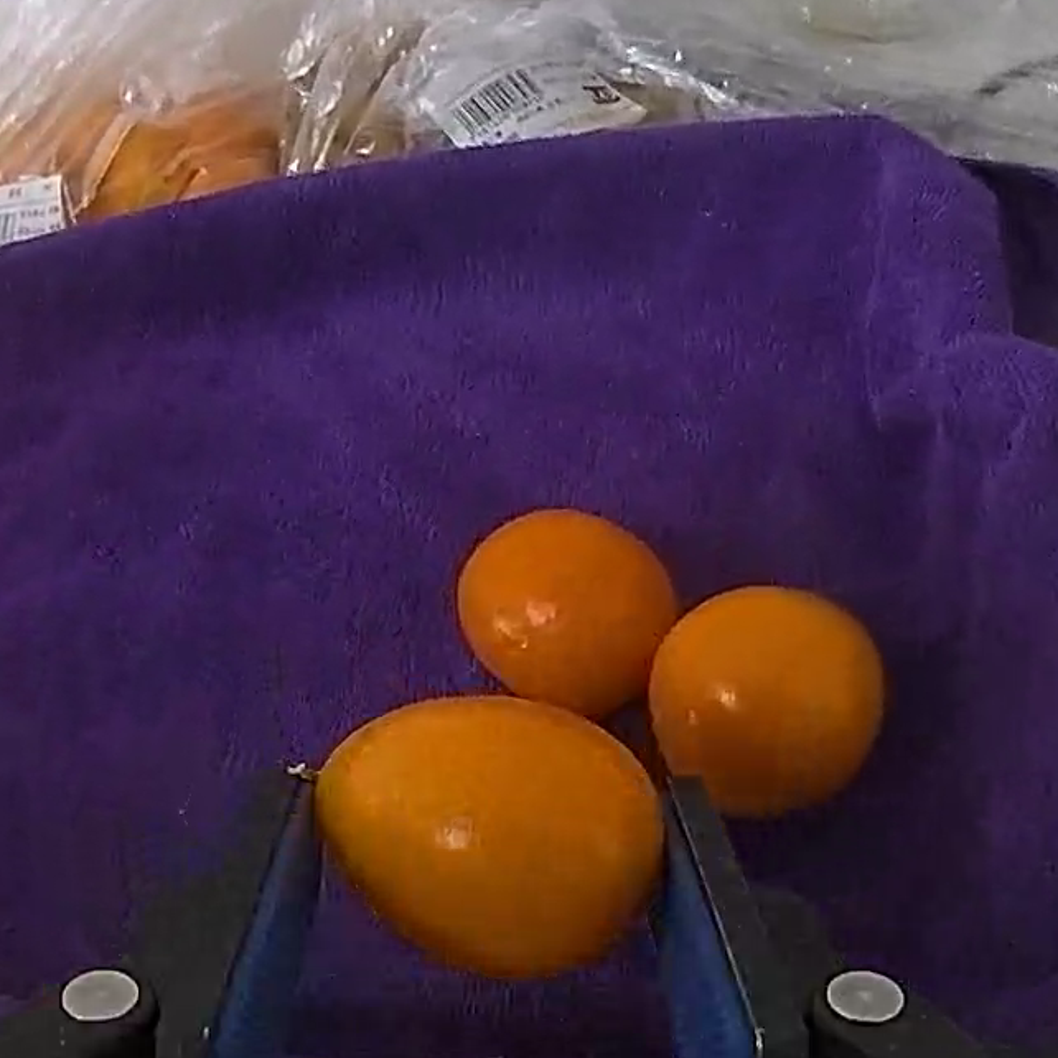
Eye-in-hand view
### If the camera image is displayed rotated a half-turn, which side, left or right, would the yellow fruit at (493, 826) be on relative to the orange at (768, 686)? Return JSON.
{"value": "right"}

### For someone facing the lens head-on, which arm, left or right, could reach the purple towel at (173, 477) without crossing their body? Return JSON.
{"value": "right"}

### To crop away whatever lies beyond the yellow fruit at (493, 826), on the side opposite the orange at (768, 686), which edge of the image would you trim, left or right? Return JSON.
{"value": "left"}

